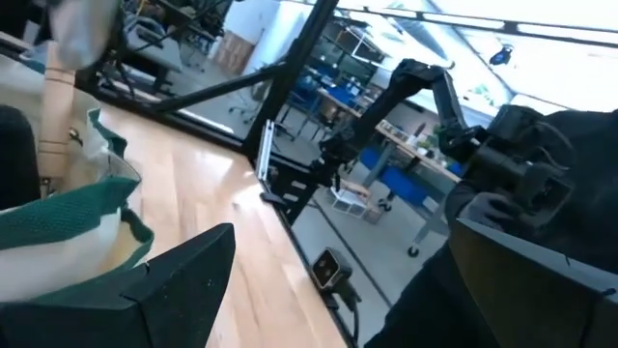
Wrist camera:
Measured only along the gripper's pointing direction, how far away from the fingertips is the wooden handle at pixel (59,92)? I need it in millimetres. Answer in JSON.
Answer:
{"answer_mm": 118}
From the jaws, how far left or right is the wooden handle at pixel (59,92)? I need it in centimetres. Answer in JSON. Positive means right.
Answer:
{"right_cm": -18}
